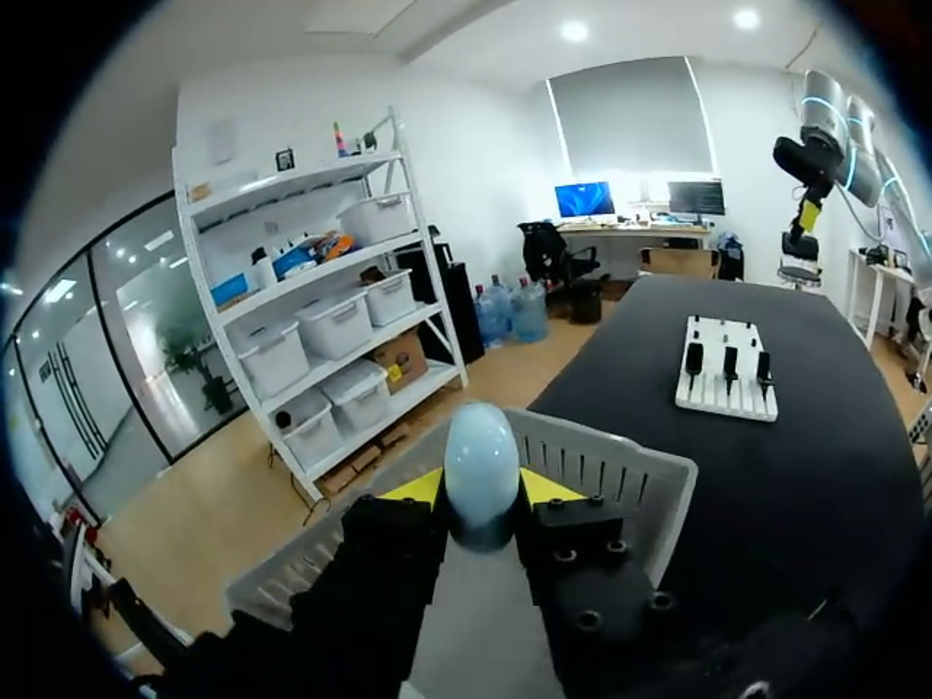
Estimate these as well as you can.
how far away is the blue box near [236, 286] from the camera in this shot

96.6 centimeters

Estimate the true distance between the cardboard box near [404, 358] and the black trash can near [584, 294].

147.5 centimeters

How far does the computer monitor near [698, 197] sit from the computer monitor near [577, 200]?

126.5 centimeters

